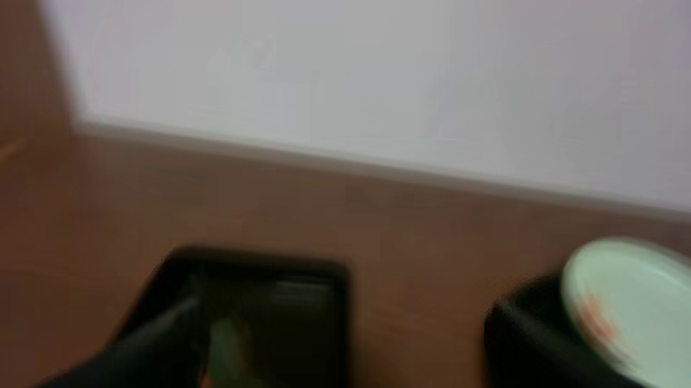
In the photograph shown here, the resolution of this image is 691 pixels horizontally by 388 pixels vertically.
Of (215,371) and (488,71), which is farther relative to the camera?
(488,71)

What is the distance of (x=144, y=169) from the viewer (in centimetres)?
54.5

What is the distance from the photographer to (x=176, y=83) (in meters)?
0.599

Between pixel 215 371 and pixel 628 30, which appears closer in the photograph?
pixel 215 371

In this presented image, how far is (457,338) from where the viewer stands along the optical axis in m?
0.352

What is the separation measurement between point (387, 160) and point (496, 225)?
0.714 ft

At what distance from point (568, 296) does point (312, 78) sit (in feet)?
1.523

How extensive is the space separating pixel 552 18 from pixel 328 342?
52.1 cm

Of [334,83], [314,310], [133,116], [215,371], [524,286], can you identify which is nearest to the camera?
[215,371]

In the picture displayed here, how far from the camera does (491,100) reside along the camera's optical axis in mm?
560

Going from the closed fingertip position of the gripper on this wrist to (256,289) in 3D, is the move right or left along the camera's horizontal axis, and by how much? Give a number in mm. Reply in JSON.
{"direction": "left", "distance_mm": 96}

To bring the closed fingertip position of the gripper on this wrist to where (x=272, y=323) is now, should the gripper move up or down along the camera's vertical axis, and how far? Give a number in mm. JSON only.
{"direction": "down", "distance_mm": 92}

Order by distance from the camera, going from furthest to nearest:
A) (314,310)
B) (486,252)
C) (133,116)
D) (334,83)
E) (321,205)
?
(133,116) > (334,83) > (321,205) > (486,252) > (314,310)

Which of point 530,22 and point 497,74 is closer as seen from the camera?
point 530,22

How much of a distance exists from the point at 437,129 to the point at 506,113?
4.41 inches

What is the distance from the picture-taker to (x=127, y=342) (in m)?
0.069

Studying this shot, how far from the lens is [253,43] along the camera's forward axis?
0.550m

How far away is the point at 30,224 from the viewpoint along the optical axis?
42.1 cm

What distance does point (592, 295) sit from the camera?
390 mm

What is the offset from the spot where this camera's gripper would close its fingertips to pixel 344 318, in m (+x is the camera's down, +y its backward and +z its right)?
(0.091, -0.257, -0.002)

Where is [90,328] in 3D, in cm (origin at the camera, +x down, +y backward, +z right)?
(12.3, -31.8, -23.7)

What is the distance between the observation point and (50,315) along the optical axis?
325mm

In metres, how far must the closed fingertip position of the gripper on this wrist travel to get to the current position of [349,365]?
0.247

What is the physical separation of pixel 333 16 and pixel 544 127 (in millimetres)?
384

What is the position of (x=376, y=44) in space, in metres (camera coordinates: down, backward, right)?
(-0.229, -0.533, 0.043)

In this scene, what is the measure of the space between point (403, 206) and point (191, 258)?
1.008 ft

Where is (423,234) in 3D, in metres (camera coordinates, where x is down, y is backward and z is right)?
(0.056, -0.489, 0.105)
